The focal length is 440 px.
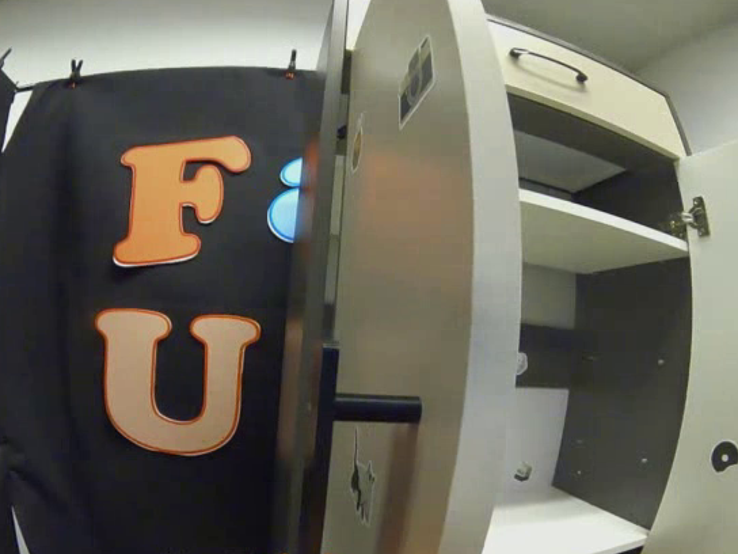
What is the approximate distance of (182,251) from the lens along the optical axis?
0.396 m

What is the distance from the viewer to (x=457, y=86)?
0.352 feet

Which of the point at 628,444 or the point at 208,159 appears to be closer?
the point at 628,444

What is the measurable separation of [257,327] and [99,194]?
23.4 cm

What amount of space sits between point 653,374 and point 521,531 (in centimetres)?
16.4

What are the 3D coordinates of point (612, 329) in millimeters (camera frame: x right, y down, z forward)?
(209, 41, 328)

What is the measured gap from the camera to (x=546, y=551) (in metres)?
0.199

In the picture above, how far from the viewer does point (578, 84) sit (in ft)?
0.816

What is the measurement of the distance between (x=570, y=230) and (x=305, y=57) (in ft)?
1.437

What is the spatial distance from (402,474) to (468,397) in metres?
0.043

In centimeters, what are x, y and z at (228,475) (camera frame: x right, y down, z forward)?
(-13.6, 22.0, 36.8)

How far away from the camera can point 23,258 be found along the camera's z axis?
0.348 m

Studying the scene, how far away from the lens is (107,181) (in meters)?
0.389

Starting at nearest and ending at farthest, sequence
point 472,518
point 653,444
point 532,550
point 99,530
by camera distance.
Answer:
point 472,518 → point 532,550 → point 653,444 → point 99,530

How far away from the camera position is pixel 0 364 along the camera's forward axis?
12.53 inches

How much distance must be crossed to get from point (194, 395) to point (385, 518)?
1.028 ft

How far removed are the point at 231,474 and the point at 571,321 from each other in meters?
0.371

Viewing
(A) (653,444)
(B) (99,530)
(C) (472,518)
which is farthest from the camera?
(B) (99,530)

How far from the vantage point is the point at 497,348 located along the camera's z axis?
0.304ft

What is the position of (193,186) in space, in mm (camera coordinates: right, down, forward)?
(-174, -111, 411)

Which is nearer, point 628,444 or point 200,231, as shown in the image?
point 628,444

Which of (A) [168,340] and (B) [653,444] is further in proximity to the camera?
(A) [168,340]

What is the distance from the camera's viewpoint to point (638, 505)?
23.8 centimetres
